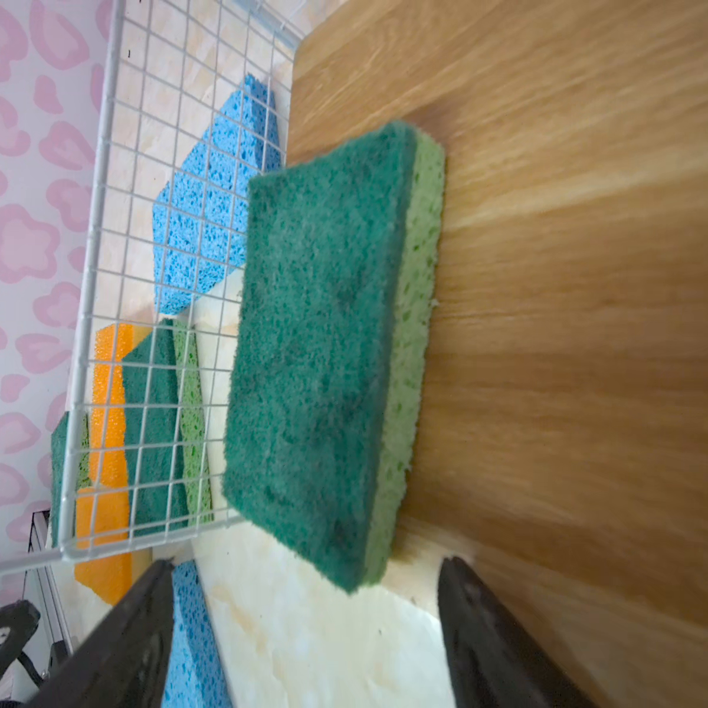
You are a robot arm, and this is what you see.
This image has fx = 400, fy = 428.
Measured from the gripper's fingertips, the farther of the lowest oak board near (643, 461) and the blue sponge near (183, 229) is the blue sponge.
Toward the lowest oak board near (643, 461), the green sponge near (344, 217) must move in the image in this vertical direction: down.
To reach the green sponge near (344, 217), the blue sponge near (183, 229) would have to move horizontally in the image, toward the right.
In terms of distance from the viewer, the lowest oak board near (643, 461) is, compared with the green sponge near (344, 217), closer.
